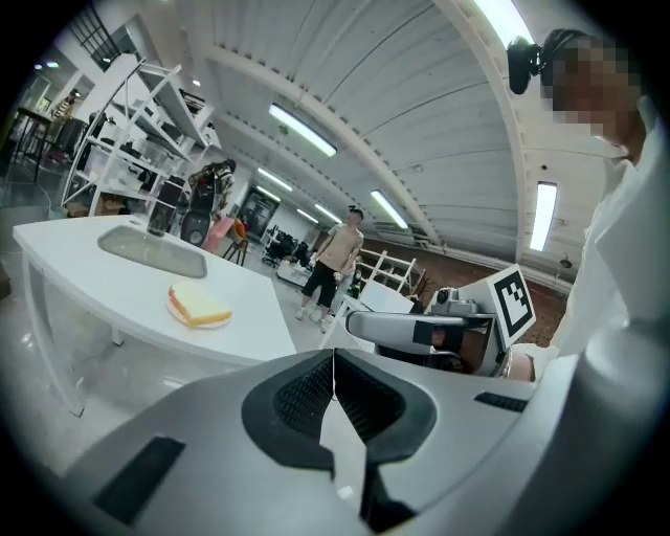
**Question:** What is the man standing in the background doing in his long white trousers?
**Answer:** He's standing, but in black shorts.

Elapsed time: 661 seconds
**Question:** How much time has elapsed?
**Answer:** 661 seconds

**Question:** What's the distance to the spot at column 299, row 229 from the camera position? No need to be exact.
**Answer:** Somewhere near 17 ft.

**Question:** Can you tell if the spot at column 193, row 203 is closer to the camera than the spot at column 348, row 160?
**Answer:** yes

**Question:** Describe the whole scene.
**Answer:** A gripper with dark textured jaws is in the foreground of a large indoor workspace with a curved ceiling and strip lights. To the left is a white table with a sandwich on a plate, a flat tray and a dark bottle-like object. Someone in white is close by on the right, and another person stands further back.

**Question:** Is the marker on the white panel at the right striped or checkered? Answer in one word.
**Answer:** Checkered

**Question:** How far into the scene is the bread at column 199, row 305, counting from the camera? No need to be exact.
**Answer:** Approximately 1 ft.

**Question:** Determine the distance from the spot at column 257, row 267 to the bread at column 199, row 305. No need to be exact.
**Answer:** Straight line: 13 ft.

